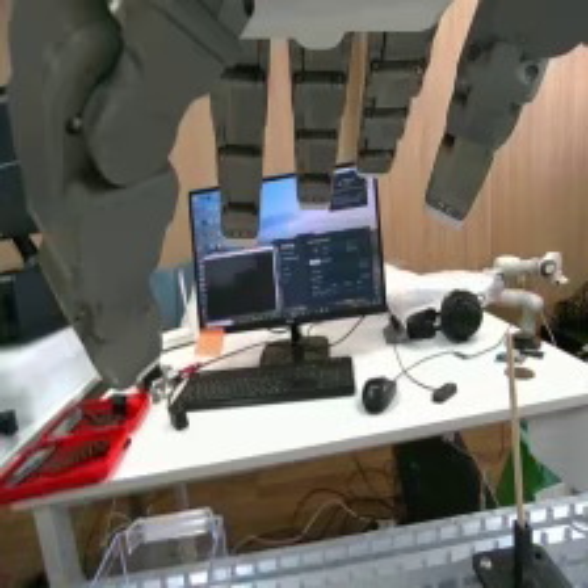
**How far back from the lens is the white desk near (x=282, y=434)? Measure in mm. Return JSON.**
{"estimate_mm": 716}

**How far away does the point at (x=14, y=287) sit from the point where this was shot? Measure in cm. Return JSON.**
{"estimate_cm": 94.5}

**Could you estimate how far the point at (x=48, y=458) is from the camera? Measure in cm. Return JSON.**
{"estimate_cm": 71.1}

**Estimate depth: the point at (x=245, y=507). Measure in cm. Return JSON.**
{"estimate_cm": 164.5}

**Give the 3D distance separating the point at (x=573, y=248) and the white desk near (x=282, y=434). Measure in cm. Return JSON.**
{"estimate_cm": 291.6}

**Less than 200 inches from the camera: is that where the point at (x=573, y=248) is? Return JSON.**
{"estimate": true}

